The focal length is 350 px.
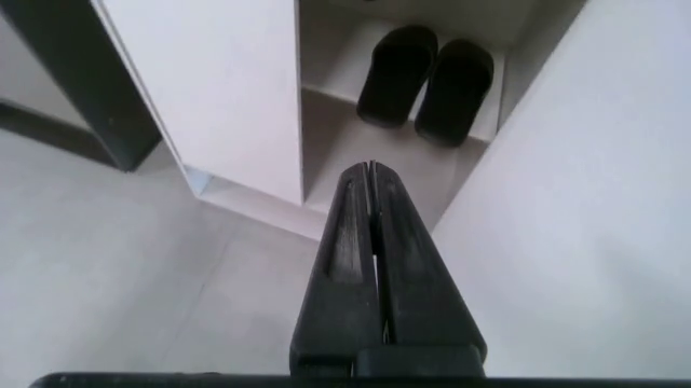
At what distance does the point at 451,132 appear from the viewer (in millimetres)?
519

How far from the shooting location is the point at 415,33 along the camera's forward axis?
0.566 m

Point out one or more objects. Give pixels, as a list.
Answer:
- open door [583,216]

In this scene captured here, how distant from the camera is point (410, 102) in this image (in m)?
0.544

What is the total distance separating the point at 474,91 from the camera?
52.7 centimetres

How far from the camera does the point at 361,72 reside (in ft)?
1.936

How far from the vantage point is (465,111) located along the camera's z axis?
0.525m
